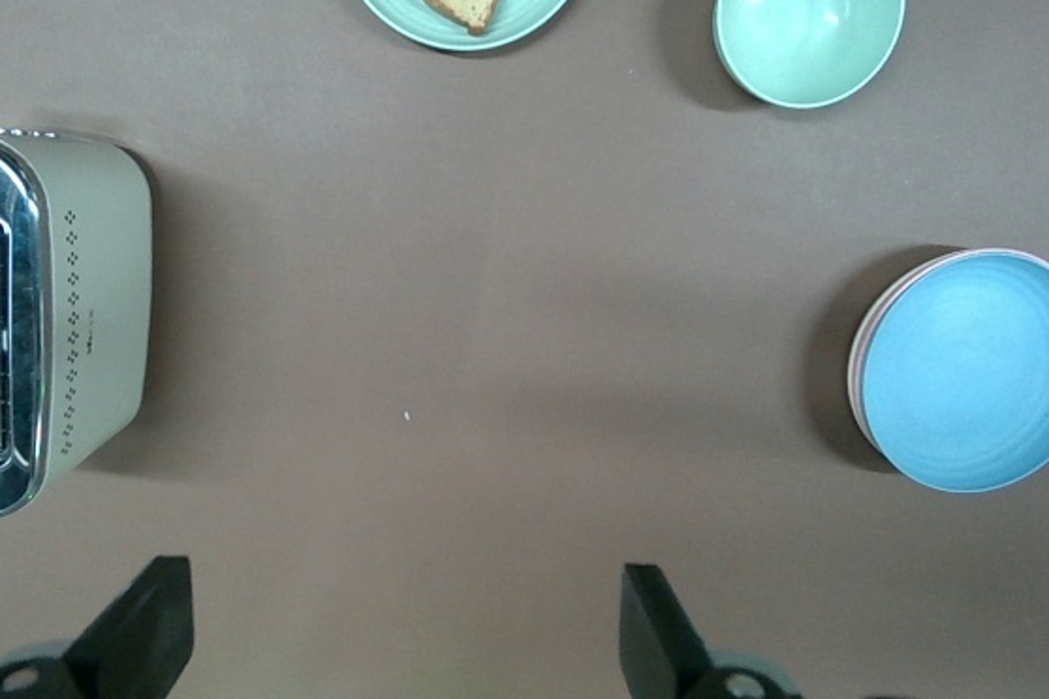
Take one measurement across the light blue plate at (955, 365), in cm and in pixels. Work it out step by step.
True size ≈ 20.1 cm
Edge pixels: (954, 256), (954, 491)
Apparent size = 491 - 256 = 235 px
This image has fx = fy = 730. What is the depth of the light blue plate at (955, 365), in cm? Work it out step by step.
Depth = focal length × true size / apparent size = 730 × 20.1 / 235 = 62.4 cm
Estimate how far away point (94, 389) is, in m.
0.523
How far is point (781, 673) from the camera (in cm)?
69.1
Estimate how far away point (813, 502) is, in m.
0.653
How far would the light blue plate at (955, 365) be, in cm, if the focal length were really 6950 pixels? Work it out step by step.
Depth = focal length × true size / apparent size = 6950 × 20.1 / 235 = 594.4 cm
